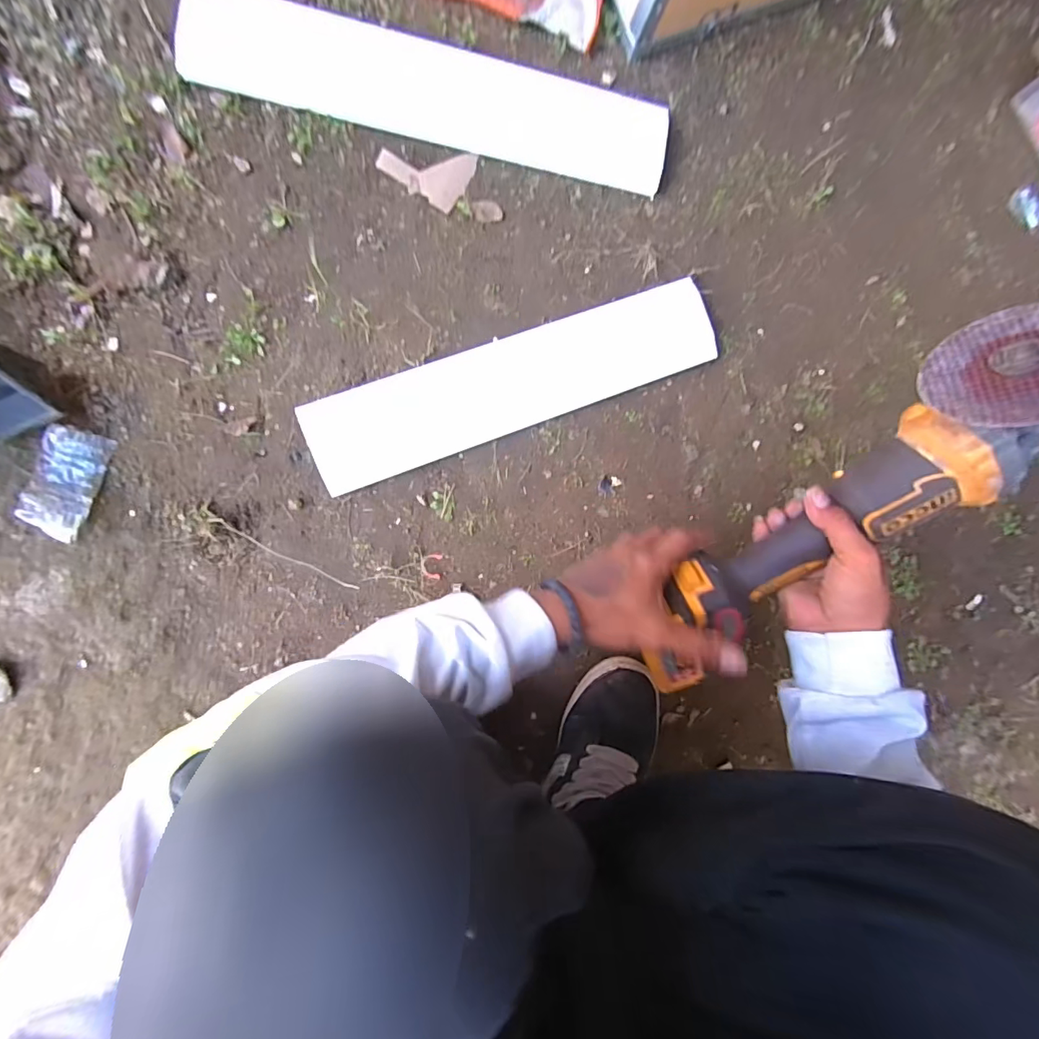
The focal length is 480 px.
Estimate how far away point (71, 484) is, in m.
0.477
